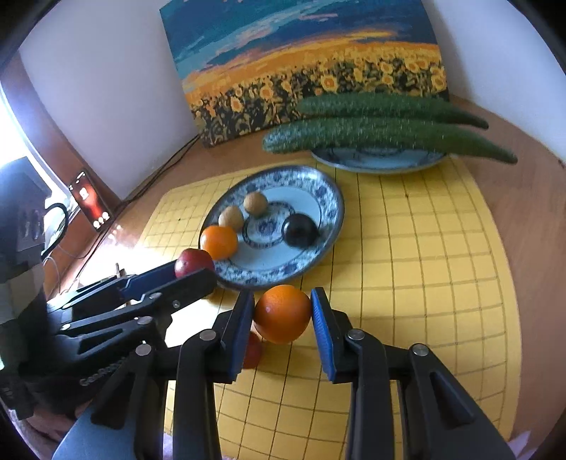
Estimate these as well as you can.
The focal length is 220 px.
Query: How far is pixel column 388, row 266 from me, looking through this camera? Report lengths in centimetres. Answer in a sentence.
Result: In this image, the depth of pixel column 388, row 266 is roughly 15.2 cm.
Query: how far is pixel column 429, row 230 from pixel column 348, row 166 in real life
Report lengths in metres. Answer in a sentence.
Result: The Euclidean distance from pixel column 348, row 166 to pixel column 429, row 230 measures 0.097 m.
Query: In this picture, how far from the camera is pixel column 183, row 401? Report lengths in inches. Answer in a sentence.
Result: Pixel column 183, row 401 appears at a camera distance of 1.7 in.
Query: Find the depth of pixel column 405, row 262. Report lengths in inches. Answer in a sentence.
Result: The z-distance from the camera to pixel column 405, row 262 is 5.8 in.
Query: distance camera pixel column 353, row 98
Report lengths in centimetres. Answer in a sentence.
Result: The range from the camera to pixel column 353, row 98 is 23.5 cm.
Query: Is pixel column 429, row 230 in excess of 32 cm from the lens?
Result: no
